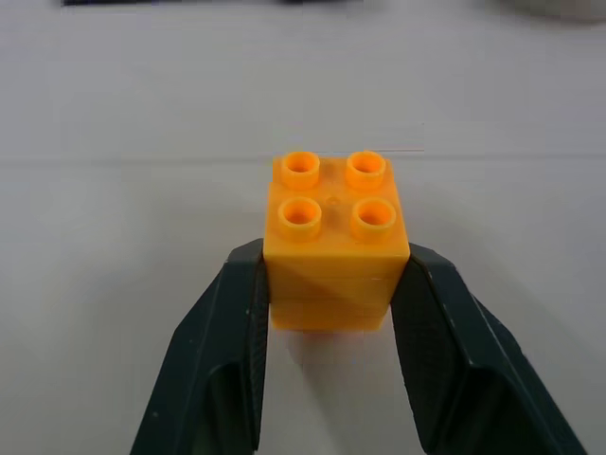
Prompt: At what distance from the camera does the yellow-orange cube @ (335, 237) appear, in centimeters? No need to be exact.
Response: around 8 centimeters

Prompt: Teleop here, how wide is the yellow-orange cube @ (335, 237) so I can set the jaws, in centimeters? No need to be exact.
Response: around 3 centimeters

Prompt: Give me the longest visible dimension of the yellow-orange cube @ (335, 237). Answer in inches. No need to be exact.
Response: around 2 inches

